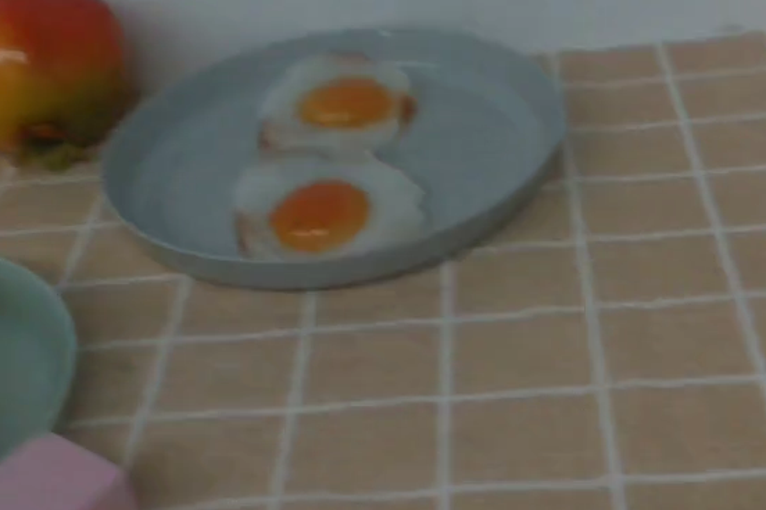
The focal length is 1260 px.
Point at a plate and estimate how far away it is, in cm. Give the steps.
Location: (478, 148)
Endpoints: (110, 201), (565, 116)
Size in the image = √((565 - 110)² + (201 - 116)²) = 463 px
Real size ≈ 18.4 cm
Depth = focal length · real size / size in the image = 1260 · 18.4 / 463 = 50.1 cm
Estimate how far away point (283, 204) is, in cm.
48.0
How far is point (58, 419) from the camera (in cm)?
40.3
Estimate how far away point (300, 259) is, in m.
0.439
